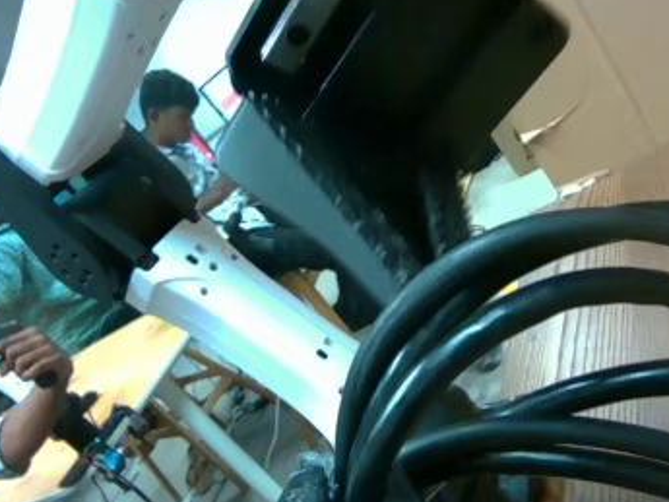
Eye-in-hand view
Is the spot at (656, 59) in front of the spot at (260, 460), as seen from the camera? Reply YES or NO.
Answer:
YES.
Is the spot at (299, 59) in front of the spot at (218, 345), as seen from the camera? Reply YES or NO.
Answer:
YES.
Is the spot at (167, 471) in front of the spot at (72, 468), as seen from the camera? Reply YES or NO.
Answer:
NO.
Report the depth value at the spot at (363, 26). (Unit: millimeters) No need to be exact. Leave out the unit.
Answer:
151
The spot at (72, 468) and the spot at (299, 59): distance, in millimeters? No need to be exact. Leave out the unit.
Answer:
1270
